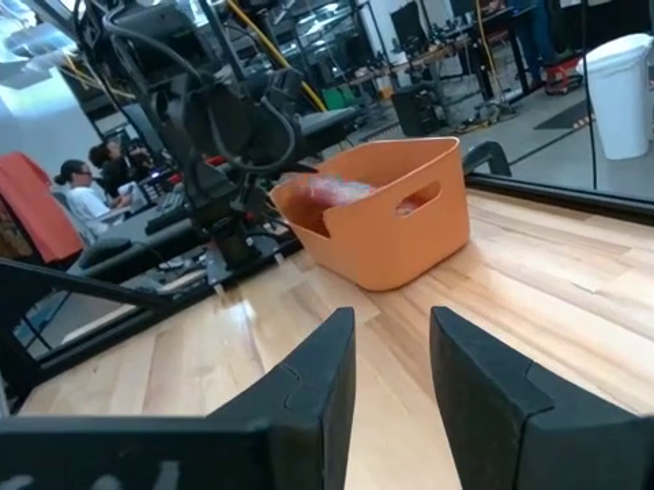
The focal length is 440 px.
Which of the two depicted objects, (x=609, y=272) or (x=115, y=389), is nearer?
(x=609, y=272)

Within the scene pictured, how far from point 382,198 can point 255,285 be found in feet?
1.021

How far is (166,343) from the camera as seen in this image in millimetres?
625

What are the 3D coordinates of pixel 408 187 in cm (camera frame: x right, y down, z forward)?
(8.3, -5.9, 44.8)

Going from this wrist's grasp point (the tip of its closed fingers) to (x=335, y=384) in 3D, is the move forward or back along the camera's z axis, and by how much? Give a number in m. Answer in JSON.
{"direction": "back", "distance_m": 0.040}

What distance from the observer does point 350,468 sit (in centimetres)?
29.9

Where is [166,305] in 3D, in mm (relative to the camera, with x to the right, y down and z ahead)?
(-251, 96, 707)

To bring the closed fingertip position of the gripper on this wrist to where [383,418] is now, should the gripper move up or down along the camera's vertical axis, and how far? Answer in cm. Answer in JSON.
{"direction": "down", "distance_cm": 11.2}

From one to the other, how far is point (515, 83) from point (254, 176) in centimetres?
440.4

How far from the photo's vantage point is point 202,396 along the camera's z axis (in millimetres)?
465

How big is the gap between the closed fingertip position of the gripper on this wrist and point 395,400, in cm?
25.7

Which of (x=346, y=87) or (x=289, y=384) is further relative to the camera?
(x=346, y=87)

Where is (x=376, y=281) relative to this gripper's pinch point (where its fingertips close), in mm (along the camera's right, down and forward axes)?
(39, 22, 385)

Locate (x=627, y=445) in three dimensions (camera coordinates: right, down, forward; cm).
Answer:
(2.7, 1.8, 3.8)

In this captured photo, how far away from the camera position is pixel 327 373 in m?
0.070

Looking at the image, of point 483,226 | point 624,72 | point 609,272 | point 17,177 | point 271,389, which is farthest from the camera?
point 17,177

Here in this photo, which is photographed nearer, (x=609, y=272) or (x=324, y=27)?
(x=609, y=272)

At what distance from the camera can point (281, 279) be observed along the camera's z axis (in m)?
0.664

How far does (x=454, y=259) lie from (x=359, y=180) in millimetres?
257

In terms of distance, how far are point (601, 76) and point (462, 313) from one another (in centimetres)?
251.8

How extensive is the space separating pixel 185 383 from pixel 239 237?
0.276m

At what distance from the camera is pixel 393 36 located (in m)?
4.242

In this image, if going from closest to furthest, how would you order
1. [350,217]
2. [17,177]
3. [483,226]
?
[350,217]
[483,226]
[17,177]

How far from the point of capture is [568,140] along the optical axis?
300.8cm

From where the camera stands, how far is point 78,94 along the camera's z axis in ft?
14.839

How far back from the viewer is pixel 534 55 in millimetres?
4009

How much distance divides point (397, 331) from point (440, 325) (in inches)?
13.47
